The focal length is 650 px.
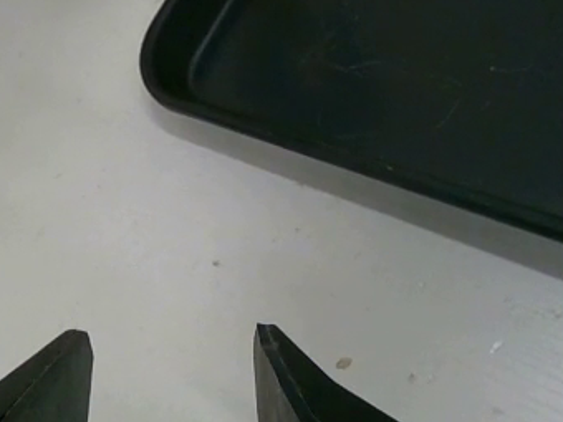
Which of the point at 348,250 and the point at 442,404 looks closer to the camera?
the point at 442,404

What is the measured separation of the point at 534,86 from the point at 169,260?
16.1 cm

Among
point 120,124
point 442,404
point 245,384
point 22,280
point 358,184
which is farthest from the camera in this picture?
point 120,124

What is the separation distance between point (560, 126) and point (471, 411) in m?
0.108

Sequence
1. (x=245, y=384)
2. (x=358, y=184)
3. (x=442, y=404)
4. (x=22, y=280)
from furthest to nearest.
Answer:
(x=22, y=280), (x=358, y=184), (x=245, y=384), (x=442, y=404)

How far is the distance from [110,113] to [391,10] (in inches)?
5.75

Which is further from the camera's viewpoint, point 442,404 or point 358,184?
point 358,184

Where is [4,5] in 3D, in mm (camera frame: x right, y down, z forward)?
(-178, -133, 408)

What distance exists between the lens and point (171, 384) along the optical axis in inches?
10.30

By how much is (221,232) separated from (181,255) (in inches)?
0.82

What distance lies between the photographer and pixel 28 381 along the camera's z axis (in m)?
0.101

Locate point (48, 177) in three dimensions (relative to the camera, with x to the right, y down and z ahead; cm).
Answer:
(-12.3, -1.8, 33.3)

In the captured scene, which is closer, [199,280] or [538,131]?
[538,131]

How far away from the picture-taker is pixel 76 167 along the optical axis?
0.329 metres

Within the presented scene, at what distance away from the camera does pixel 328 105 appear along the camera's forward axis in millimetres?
291

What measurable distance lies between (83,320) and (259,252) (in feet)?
0.291

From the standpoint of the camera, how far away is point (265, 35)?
320mm

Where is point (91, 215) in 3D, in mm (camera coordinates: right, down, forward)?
(-93, 2, 312)

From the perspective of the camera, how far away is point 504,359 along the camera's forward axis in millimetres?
227

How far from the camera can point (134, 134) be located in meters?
0.324

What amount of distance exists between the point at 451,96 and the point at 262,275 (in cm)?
10.3

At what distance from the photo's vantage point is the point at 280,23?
12.58 inches

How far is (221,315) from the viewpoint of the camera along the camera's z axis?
0.877 feet
